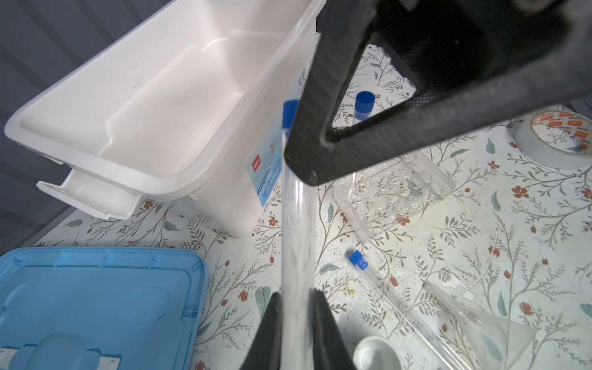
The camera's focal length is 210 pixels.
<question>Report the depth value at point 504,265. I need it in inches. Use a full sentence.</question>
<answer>Seen from the camera, point 504,265 lies at a depth of 10 inches.</answer>
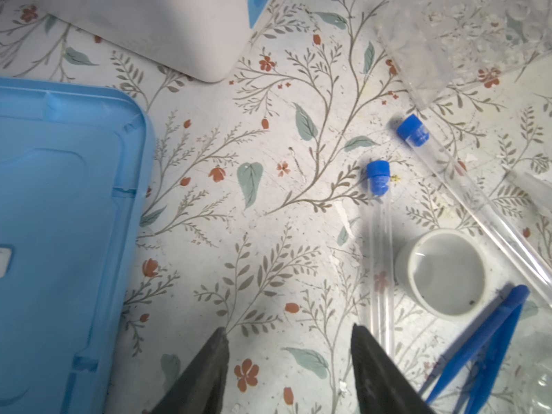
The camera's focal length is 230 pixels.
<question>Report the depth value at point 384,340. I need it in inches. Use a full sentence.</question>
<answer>Seen from the camera, point 384,340 lies at a depth of 6 inches.</answer>
